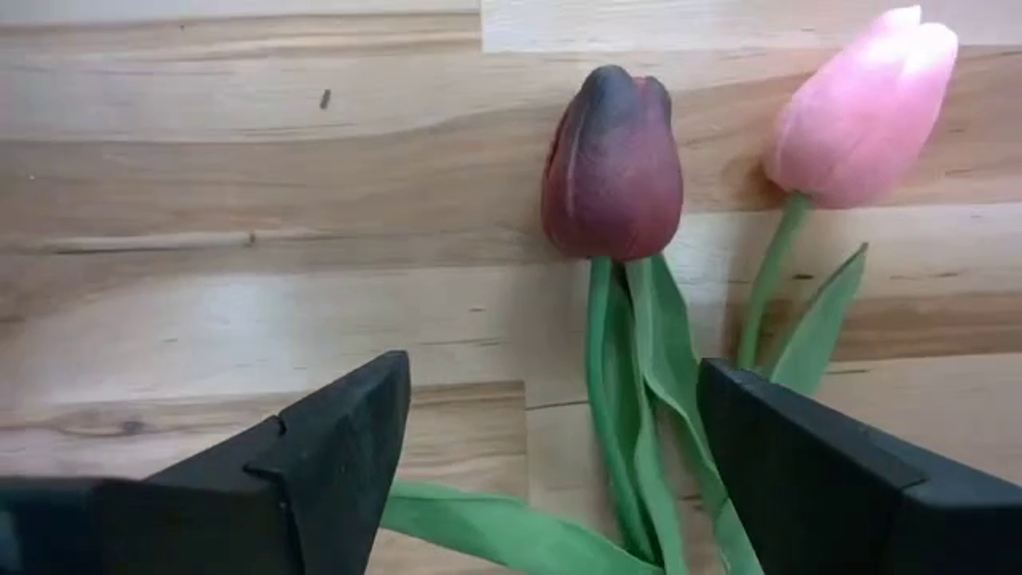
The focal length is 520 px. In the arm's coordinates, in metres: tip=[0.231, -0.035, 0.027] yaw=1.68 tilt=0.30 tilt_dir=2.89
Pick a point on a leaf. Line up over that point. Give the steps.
Leaf: at (476, 524)
Going straight down, the gripper lands at: (536, 351)
Error right in the picture ≈ -0.017 m
Error up in the picture ≈ -0.049 m
Picture right, in the arm's axes = (cos(yaw), sin(yaw)) = (cos(1.68), sin(1.68)) = (-0.109, 0.994)
Picture up, in the arm's axes = (-sin(yaw), cos(yaw)) = (-0.994, -0.109)
Move = error right * picture right + error up * picture up = -0.017 * (-0.109, 0.994) + (-0.049) * (-0.994, -0.109) = (0.051, -0.012) m
Goal = tip + move = (0.231, -0.035) + (0.051, -0.012) = (0.282, -0.047) m
Distance to move = sqrt(0.051^2 + (-0.012)^2) = 0.052 m
Lined up before the move (within 0.02 m)? 0.052 >= 0.02, so no
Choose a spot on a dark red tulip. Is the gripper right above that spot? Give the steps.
Dark red tulip: at (612, 174)
Going straight down, the gripper lands at: (536, 351)
Error right in the picture ≈ 0.012 m
Error up in the picture ≈ 0.044 m
Picture right, in the arm's axes = (cos(yaw), sin(yaw)) = (cos(1.68), sin(1.68)) = (-0.109, 0.994)
Picture up, in the arm's axes = (-sin(yaw), cos(yaw)) = (-0.994, -0.109)
Move = error right * picture right + error up * picture up = 0.012 * (-0.109, 0.994) + 0.044 * (-0.994, -0.109) = (-0.045, 0.007) m
Goal = tip + move = (0.231, -0.035) + (-0.045, 0.007) = (0.186, -0.028) m
Distance to move = sqrt((-0.045)^2 + 0.007^2) = 0.046 m
Lined up (within 0.02 m)? 0.046 >= 0.02, so no
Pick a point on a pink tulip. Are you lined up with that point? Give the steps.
Pink tulip: at (856, 118)
Going straight down, the gripper lands at: (536, 351)
Error right in the picture ≈ 0.069 m
Error up in the picture ≈ 0.058 m
Picture right, in the arm's axes = (cos(yaw), sin(yaw)) = (cos(1.68), sin(1.68)) = (-0.109, 0.994)
Picture up, in the arm's axes = (-sin(yaw), cos(yaw)) = (-0.994, -0.109)
Move = error right * picture right + error up * picture up = 0.069 * (-0.109, 0.994) + 0.058 * (-0.994, -0.109) = (-0.065, 0.062) m
Goal = tip + move = (0.231, -0.035) + (-0.065, 0.062) = (0.166, 0.027) m
Distance to move = sqrt((-0.065)^2 + 0.062^2) = 0.090 m
Lined up (within 0.02 m)? 0.090 >= 0.02, so no
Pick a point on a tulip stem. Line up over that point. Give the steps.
Tulip stem: at (796, 206)
Going straight down, the gripper lands at: (536, 351)
Error right in the picture ≈ 0.069 m
Error up in the picture ≈ 0.040 m
Picture right, in the arm's axes = (cos(yaw), sin(yaw)) = (cos(1.68), sin(1.68)) = (-0.109, 0.994)
Picture up, in the arm's axes = (-sin(yaw), cos(yaw)) = (-0.994, -0.109)
Move = error right * picture right + error up * picture up = 0.069 * (-0.109, 0.994) + 0.040 * (-0.994, -0.109) = (-0.047, 0.064) m
Goal = tip + move = (0.231, -0.035) + (-0.047, 0.064) = (0.184, 0.029) m
Distance to move = sqrt((-0.047)^2 + 0.064^2) = 0.079 m
Lined up before the move (within 0.02 m)? 0.079 >= 0.02, so no
